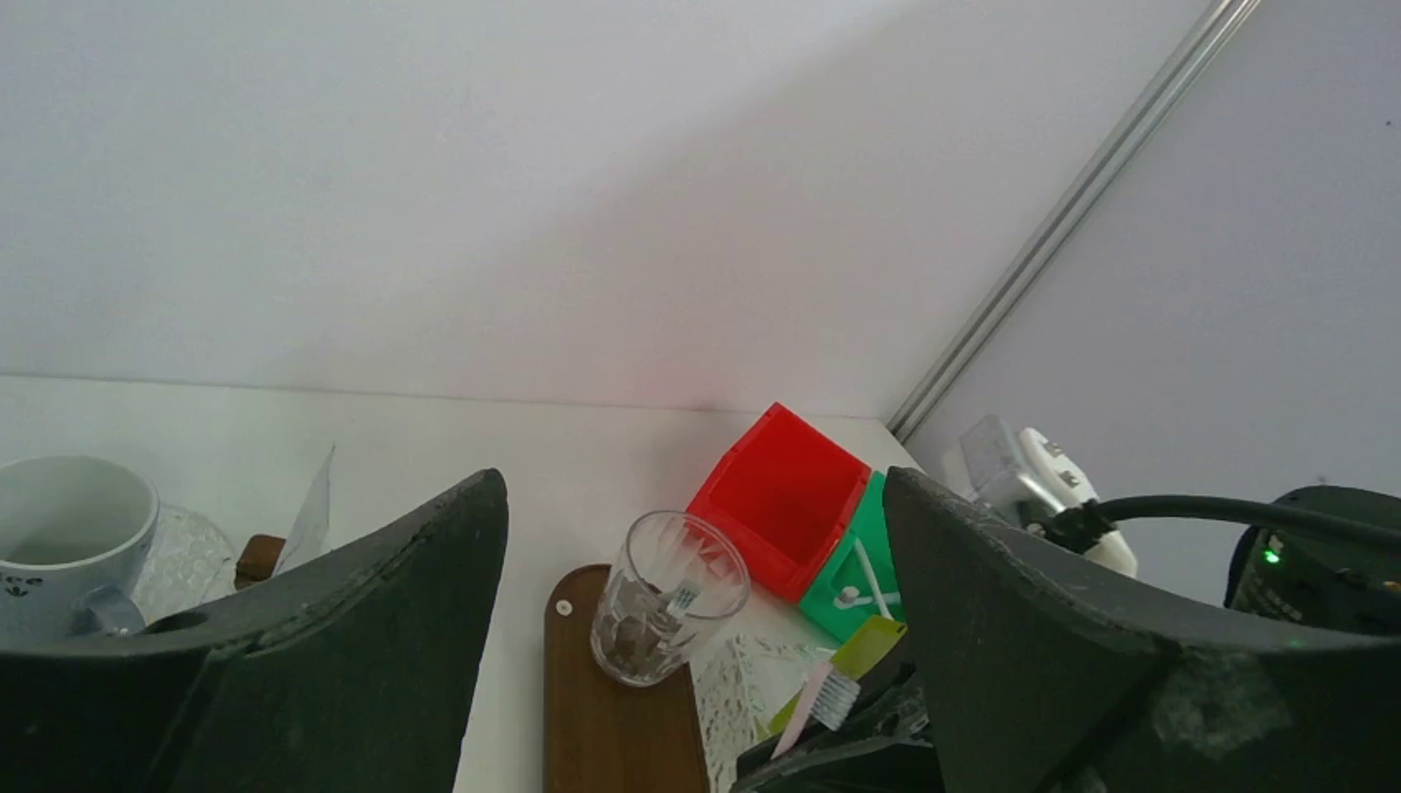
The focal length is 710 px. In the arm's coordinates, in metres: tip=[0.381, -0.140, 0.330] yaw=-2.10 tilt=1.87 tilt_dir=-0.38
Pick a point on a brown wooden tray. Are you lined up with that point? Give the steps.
Brown wooden tray: pixel (625, 747)
Where the gripper would land if it went straight down: below the image
Offset right in the image ≈ 0.088 m
Offset up in the image ≈ 0.131 m
Image right, in the arm's axes = (cos(yaw), sin(yaw)) = (cos(-2.10), sin(-2.10)) = (-0.505, -0.863)
Image up, in the arm's axes = (-sin(yaw), cos(yaw)) = (0.863, -0.505)
Move = offset right × image right + offset up × image up = 0.088 × (-0.505, -0.863) + 0.131 × (0.863, -0.505) = (0.069, -0.142) m
New position = tip + move = (0.381, -0.140) + (0.069, -0.142) = (0.450, -0.282) m
Length of the move = √(0.069² + (-0.142)²) = 0.158 m
Lined up (within 0.02 m)? 0.158 ≥ 0.02, so no
